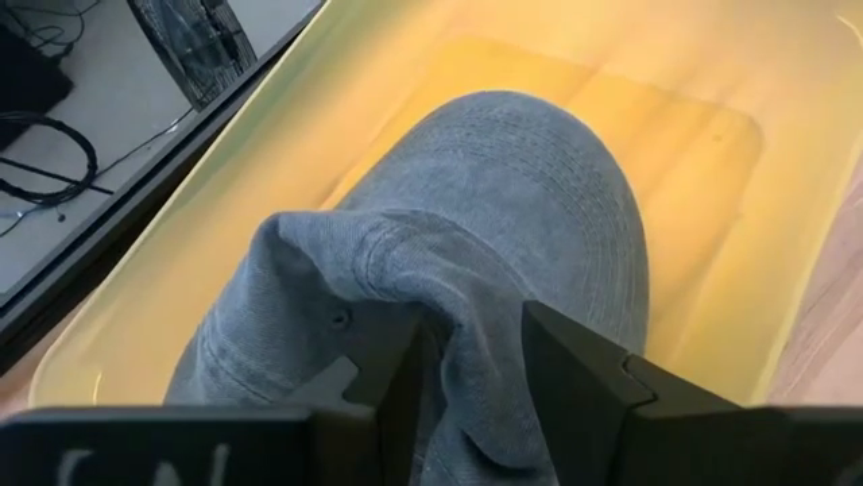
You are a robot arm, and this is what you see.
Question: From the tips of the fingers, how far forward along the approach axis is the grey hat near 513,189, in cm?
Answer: 3.7 cm

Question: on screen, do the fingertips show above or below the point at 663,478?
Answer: above

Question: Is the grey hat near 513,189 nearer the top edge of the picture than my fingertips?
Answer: yes

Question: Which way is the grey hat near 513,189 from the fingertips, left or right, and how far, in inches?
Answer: 0.5 in right

